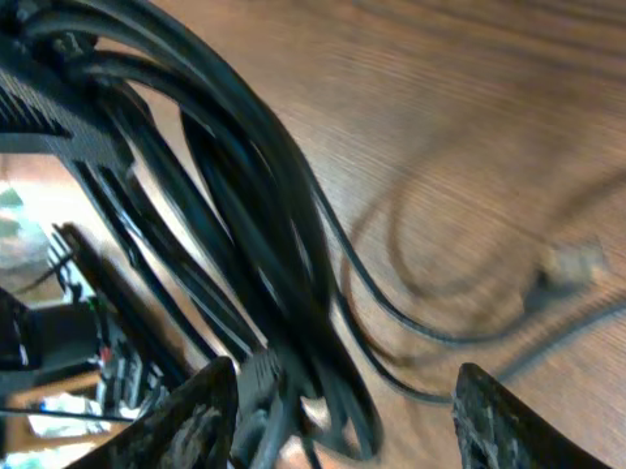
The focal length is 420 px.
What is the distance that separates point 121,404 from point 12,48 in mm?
418

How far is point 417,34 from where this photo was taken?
0.710ft

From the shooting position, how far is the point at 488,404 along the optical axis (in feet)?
0.23

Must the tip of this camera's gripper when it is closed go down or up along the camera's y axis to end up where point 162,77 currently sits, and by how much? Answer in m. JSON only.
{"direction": "up", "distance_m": 0.070}

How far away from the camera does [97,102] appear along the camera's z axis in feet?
0.37

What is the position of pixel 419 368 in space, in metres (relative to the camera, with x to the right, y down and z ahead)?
(0.059, 0.074, 0.230)

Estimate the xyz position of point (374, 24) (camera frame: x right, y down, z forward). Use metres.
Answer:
(0.035, -0.119, 0.236)

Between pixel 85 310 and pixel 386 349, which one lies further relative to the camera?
pixel 85 310

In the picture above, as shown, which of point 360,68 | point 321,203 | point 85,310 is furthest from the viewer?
point 85,310

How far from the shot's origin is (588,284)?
0.17 meters

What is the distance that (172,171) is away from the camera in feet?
0.37

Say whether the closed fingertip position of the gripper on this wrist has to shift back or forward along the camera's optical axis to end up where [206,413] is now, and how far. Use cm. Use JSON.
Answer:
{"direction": "back", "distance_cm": 1.8}

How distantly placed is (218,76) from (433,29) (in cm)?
15.8

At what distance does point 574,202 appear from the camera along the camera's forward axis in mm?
169

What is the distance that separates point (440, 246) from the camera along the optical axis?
216mm

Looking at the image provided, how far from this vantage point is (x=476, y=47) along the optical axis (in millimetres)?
195

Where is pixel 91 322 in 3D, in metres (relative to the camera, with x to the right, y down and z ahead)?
(-0.227, 0.091, 0.455)

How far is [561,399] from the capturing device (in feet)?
0.58

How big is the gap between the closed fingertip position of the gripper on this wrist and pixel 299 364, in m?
0.02

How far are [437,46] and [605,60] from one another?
7.8cm

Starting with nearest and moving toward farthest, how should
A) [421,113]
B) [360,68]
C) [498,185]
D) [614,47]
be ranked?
1. [614,47]
2. [498,185]
3. [421,113]
4. [360,68]

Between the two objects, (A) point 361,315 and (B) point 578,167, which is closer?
(B) point 578,167

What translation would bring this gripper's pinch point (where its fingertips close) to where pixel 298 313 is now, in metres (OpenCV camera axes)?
(-0.012, -0.014, 0.016)

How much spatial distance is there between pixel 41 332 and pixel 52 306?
3.7 cm

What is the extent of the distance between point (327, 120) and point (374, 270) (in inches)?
3.86

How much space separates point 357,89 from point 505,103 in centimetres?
8.9

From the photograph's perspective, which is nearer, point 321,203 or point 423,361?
point 423,361
